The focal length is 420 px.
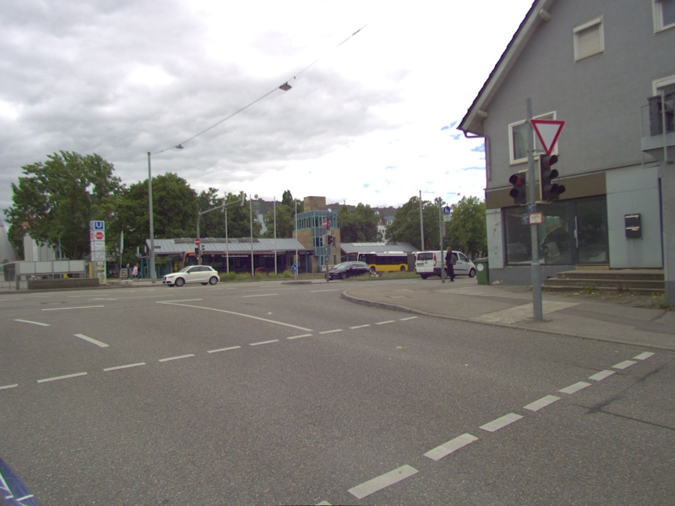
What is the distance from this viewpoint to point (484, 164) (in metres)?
16.4

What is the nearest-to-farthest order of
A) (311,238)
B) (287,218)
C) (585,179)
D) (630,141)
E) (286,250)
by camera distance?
(630,141) → (585,179) → (286,250) → (311,238) → (287,218)

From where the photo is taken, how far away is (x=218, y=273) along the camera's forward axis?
3041 centimetres

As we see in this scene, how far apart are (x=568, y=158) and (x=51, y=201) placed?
71310 mm

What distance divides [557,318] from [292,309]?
220 inches

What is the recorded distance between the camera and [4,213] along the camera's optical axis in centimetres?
6330

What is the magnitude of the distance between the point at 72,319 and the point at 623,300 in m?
12.3

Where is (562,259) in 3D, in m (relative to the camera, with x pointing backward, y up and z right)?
(-14.45, -0.21, 7.59)

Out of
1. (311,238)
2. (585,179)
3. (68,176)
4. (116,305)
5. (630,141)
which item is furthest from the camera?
(68,176)

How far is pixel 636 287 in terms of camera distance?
36.9 feet

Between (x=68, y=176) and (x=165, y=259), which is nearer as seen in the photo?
(x=165, y=259)

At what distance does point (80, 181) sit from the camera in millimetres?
71967

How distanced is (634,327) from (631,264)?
714cm

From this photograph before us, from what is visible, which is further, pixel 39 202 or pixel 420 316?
pixel 39 202

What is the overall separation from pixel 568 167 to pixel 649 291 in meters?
4.86

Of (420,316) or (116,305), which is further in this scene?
(116,305)

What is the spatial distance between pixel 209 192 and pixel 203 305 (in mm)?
62926

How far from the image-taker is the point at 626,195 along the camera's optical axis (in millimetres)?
12877

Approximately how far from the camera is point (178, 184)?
67.3m

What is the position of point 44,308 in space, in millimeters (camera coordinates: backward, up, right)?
(-11131, -1446, -7903)

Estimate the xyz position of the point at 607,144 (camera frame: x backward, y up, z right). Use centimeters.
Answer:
(-1331, 327, 836)

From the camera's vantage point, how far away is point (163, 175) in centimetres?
6690

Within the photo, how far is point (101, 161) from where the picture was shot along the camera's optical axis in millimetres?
67189
